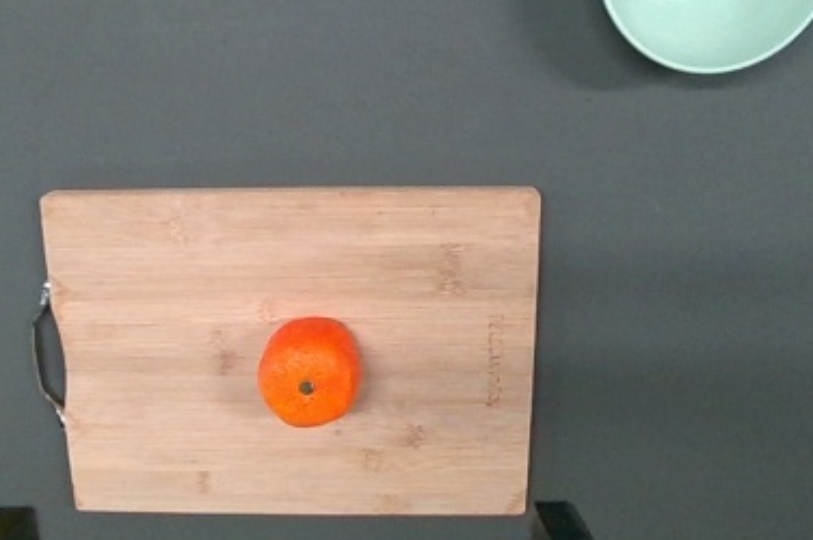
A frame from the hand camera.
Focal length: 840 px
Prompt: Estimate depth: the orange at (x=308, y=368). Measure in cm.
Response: Close to 52.2 centimeters.

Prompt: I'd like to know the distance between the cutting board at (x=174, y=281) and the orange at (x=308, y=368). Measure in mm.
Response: 117 millimeters

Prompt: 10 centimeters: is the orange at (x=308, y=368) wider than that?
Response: no

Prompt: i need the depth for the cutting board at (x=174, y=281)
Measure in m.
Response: It's roughly 0.570 meters from the lens.

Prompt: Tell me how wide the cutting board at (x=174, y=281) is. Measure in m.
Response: Approximately 0.326 meters.

